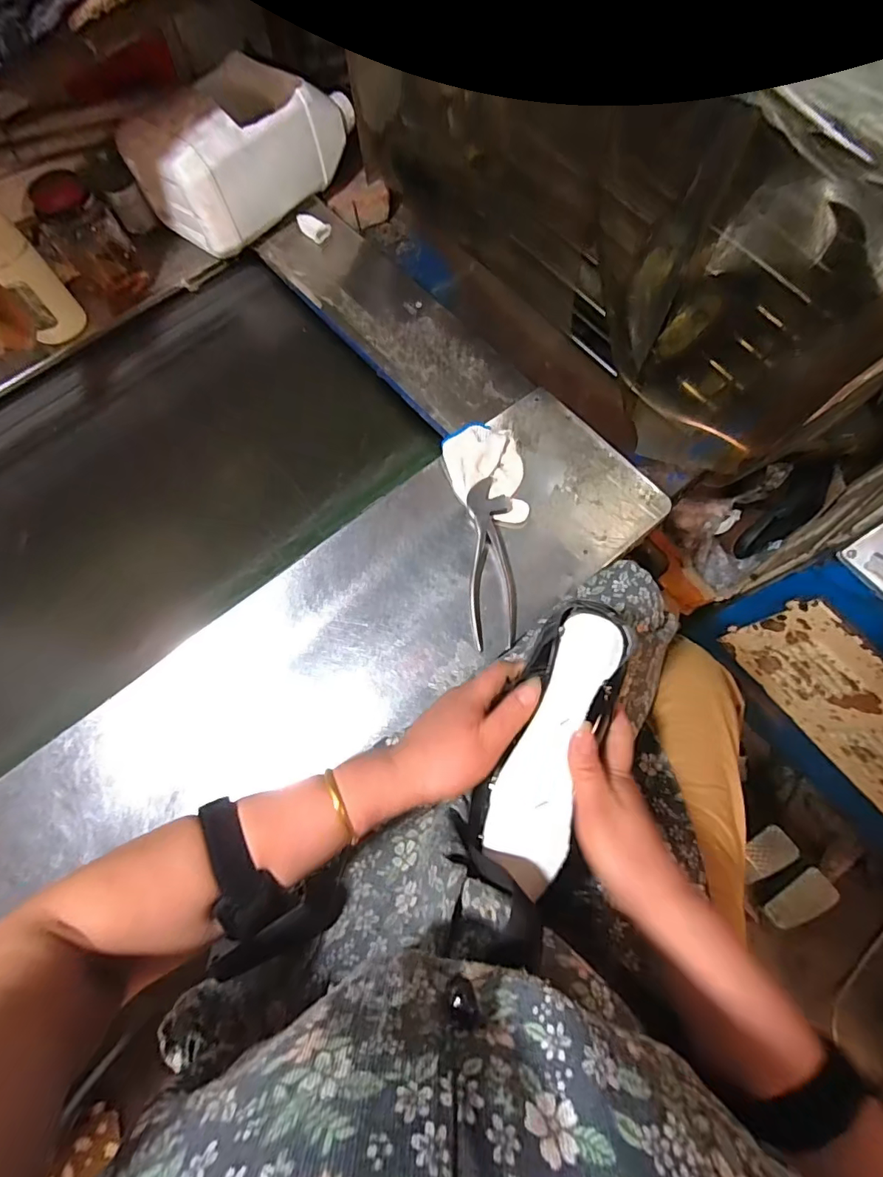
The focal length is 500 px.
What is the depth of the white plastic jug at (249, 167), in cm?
69.6
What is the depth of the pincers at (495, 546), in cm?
53.9
